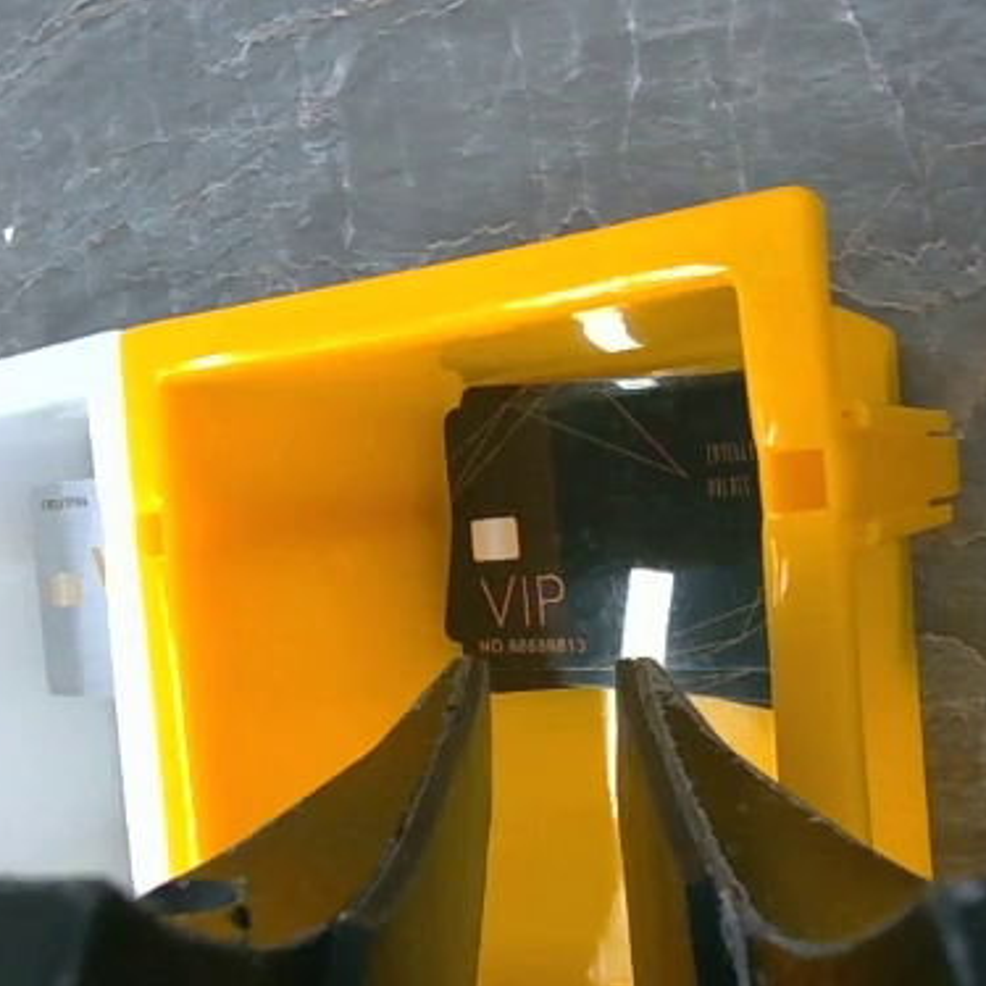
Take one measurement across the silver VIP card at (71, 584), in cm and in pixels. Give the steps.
Actual size ≈ 5.4 cm
Edge pixels: (64, 484), (79, 696)
Size in pixels = √((79 − 64)² + (696 − 484)²) = 213 px
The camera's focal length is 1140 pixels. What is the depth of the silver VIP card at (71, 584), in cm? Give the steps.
Distance = focal length × actual size / size in pixels = 1140 × 5.4 / 213 = 28.9 cm
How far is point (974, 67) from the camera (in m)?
0.195
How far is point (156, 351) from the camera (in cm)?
18.5
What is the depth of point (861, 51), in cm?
20.4
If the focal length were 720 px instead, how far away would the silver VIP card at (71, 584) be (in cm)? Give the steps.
Distance = focal length × actual size / size in pixels = 720 × 5.4 / 213 = 18.3 cm
